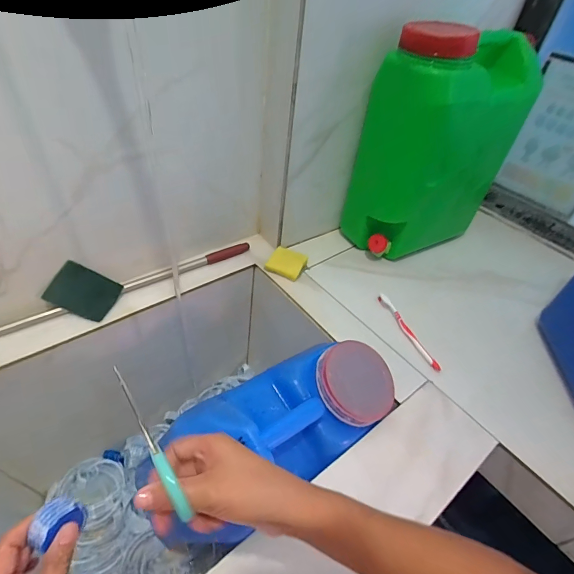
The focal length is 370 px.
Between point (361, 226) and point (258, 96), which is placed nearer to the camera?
point (258, 96)

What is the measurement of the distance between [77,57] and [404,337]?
0.644 metres

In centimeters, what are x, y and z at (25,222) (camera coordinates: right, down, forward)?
(-38.5, -9.5, 54.0)

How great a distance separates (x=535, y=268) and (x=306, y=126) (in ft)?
1.966

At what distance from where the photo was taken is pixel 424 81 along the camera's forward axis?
58.5cm

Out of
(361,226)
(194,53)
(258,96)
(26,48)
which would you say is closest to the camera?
(26,48)

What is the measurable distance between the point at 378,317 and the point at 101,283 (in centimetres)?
50.8

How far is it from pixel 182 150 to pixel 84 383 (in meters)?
0.509

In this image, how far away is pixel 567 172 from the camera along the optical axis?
816mm

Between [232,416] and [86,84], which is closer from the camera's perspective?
[232,416]

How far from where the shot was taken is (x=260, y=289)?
82.0 cm

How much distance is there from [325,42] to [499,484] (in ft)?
2.504

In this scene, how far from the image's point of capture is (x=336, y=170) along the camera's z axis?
770mm

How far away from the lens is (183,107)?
1.975 feet

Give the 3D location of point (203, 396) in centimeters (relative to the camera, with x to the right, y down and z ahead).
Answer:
(-20.8, 27.4, 92.0)

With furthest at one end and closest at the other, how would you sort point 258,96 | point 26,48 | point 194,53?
point 258,96
point 194,53
point 26,48

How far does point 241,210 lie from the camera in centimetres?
75.8

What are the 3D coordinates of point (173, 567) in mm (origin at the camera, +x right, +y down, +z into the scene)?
(-215, 532, 696)

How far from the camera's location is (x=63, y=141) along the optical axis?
1.682 feet

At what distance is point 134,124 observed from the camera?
56.7cm

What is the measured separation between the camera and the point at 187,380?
90.8 centimetres

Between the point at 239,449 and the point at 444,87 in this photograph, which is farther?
the point at 444,87

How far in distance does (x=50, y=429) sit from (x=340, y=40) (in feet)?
2.939
